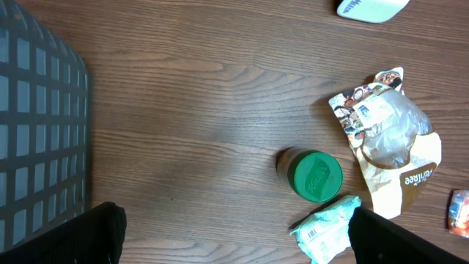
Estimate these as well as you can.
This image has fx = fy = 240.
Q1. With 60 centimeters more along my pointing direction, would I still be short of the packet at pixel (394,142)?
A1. no

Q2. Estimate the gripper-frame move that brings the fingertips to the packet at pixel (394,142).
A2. right by 0.241 meters, then down by 0.099 meters, then forward by 0.245 meters

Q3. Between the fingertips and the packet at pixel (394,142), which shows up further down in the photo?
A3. the fingertips

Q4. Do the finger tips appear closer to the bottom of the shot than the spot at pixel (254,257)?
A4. no

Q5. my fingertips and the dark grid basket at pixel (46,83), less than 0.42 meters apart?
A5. yes

